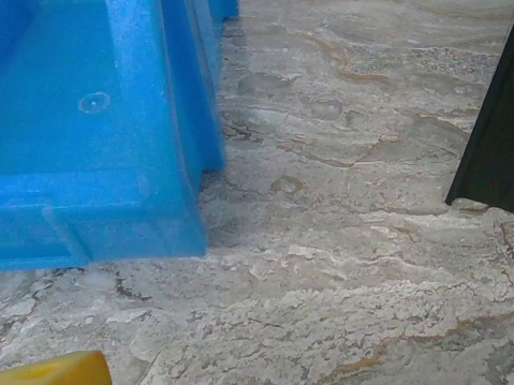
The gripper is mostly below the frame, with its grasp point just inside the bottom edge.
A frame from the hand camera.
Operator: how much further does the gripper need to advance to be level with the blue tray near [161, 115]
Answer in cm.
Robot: Approximately 4.3 centimeters.
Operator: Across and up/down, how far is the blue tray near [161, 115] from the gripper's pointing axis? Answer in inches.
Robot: Move the gripper 1.6 inches to the left and 1.9 inches up.
